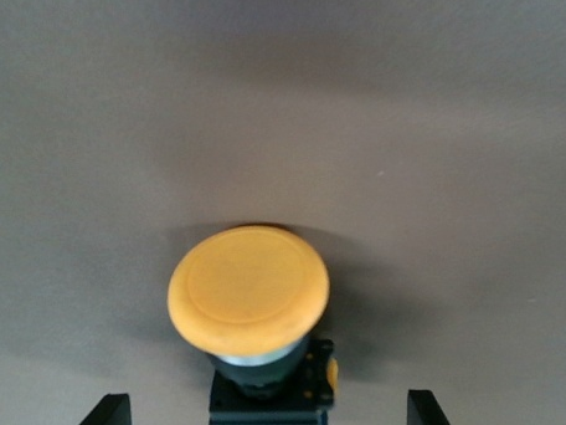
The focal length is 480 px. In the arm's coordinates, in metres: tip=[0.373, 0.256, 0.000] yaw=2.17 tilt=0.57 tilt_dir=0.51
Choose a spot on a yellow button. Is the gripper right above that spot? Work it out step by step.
Yellow button: pixel (251, 329)
Spot straight below the gripper: (271, 403)
Error right in the image: about 0.001 m
Error up in the image: about 0.064 m
Image right, in the arm's axes = (cos(yaw), sin(yaw)) = (cos(2.17), sin(2.17)) = (-0.564, 0.826)
Image up, in the arm's axes = (-sin(yaw), cos(yaw)) = (-0.826, -0.564)
Move = error right * image right + error up * image up = 0.001 * (-0.564, 0.826) + 0.064 * (-0.826, -0.564) = (-0.053, -0.035) m
Target = tip + move = (0.373, 0.256) + (-0.053, -0.035) = (0.320, 0.221) m
Length of the move = sqrt((-0.053)^2 + (-0.035)^2) = 0.064 m
Lined up (within 0.02 m)? 0.064 >= 0.02, so no
